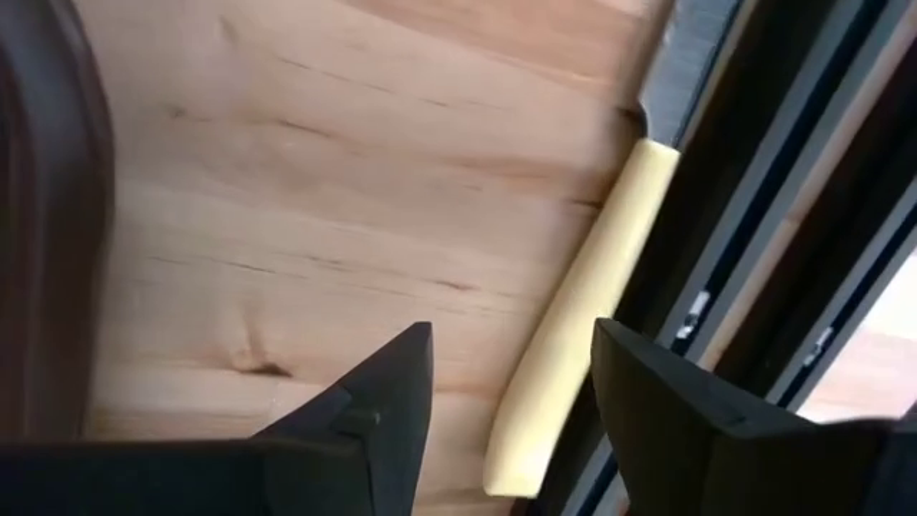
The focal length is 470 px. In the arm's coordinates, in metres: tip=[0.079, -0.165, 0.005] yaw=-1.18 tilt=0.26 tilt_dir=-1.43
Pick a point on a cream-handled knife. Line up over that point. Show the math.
Cream-handled knife: at (575, 330)
Where the gripper would land: (484, 295)
Gap right in the picture: about 0.026 m
Gap up in the picture: about -0.012 m
Picture right, in the arm's axes = (cos(yaw), sin(yaw)) = (cos(-1.18), sin(-1.18)) = (0.381, -0.925)
Picture up, in the arm's axes = (-sin(yaw), cos(yaw)) = (0.925, 0.381)
Move = gap right * picture right + gap up * picture up = 0.026 * (0.381, -0.925) + (-0.012) * (0.925, 0.381) = (-0.001, -0.029) m
New position = tip + move = (0.079, -0.165) + (-0.001, -0.029) = (0.078, -0.194) m
Length of the move = sqrt((-0.001)^2 + (-0.029)^2) = 0.029 m
Lined up before moving (within 0.02 m)? 0.029 >= 0.02, so no
